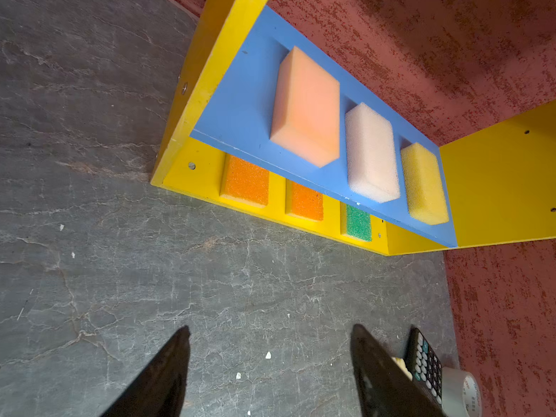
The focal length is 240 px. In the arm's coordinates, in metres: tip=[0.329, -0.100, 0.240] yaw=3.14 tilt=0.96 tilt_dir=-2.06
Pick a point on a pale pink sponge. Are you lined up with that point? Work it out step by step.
Pale pink sponge: at (305, 129)
Going straight down, the gripper lands at: (154, 311)
Offset right in the image ≈ 0.080 m
Offset up in the image ≈ 0.156 m
Image right, in the arm's axes = (cos(yaw), sin(yaw)) = (cos(3.14), sin(3.14)) = (-1.000, 0.002)
Image up, in the arm's axes = (-sin(yaw), cos(yaw)) = (-0.002, -1.000)
Move = offset right * image right + offset up * image up = 0.080 * (-1.000, 0.002) + 0.156 * (-0.002, -1.000) = (-0.080, -0.156) m
Target = tip + move = (0.329, -0.100) + (-0.080, -0.156) = (0.249, -0.256) m
Length of the move = sqrt((-0.080)^2 + (-0.156)^2) = 0.175 m
Lined up (within 0.02 m)? 0.175 >= 0.02, so no
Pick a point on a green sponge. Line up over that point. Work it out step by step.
Green sponge: at (354, 219)
Going straight down, the gripper lands at: (154, 311)
Offset right in the image ≈ 0.335 m
Offset up in the image ≈ 0.145 m
Image right, in the arm's axes = (cos(yaw), sin(yaw)) = (cos(3.14), sin(3.14)) = (-1.000, 0.002)
Image up, in the arm's axes = (-sin(yaw), cos(yaw)) = (-0.002, -1.000)
Move = offset right * image right + offset up * image up = 0.335 * (-1.000, 0.002) + 0.145 * (-0.002, -1.000) = (-0.335, -0.144) m
Target = tip + move = (0.329, -0.100) + (-0.335, -0.144) = (-0.006, -0.244) m
Length of the move = sqrt((-0.335)^2 + (-0.144)^2) = 0.365 m
Lined up before moving (within 0.02 m)? 0.365 >= 0.02, so no
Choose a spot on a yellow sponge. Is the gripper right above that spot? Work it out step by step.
Yellow sponge: at (428, 209)
Going straight down, the gripper lands at: (154, 311)
Offset right in the image ≈ 0.321 m
Offset up in the image ≈ 0.125 m
Image right, in the arm's axes = (cos(yaw), sin(yaw)) = (cos(3.14), sin(3.14)) = (-1.000, 0.002)
Image up, in the arm's axes = (-sin(yaw), cos(yaw)) = (-0.002, -1.000)
Move = offset right * image right + offset up * image up = 0.321 * (-1.000, 0.002) + 0.125 * (-0.002, -1.000) = (-0.321, -0.124) m
Target = tip + move = (0.329, -0.100) + (-0.321, -0.124) = (0.008, -0.224) m
Length of the move = sqrt((-0.321)^2 + (-0.124)^2) = 0.344 m
Lined up (within 0.02 m)? 0.344 >= 0.02, so no
